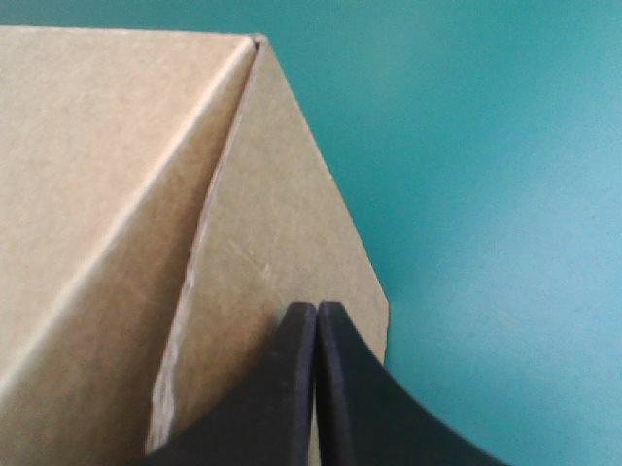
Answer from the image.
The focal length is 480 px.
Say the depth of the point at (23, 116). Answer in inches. 4.1in
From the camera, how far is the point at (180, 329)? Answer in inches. 3.4in
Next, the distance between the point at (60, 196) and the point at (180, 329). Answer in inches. 1.3in
